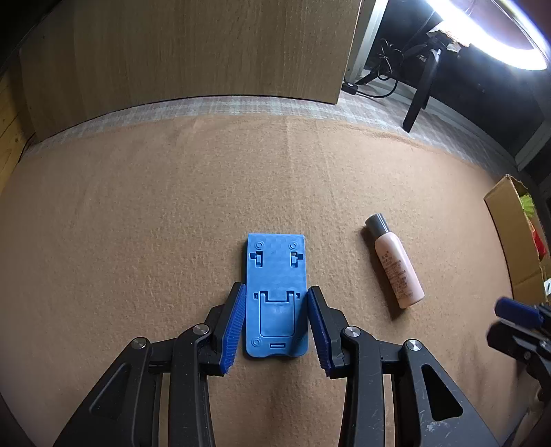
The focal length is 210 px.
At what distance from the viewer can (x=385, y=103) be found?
0.915ft

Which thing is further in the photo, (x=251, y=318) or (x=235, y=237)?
(x=235, y=237)

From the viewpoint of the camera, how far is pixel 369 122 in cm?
23.6

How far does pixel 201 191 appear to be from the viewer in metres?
0.156

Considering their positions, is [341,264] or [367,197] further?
[367,197]

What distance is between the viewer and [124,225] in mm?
136

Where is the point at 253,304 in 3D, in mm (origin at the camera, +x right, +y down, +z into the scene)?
(-13, 40, 118)

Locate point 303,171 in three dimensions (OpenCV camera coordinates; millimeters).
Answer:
(23, -54, 175)

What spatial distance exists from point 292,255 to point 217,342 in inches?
2.90

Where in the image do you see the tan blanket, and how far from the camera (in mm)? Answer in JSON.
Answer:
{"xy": [172, 206], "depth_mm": 147}

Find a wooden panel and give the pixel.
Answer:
(193, 52)

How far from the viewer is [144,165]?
0.532 feet

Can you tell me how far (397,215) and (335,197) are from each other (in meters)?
0.062

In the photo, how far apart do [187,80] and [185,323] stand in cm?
27.0

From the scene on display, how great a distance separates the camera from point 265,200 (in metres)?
0.158

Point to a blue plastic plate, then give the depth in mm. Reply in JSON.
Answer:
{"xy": [276, 296], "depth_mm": 120}

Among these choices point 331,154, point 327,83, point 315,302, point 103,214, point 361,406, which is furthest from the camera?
point 327,83

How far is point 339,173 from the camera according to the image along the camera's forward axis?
0.590ft

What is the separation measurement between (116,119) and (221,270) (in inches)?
10.49

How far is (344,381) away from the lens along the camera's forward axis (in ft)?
0.354
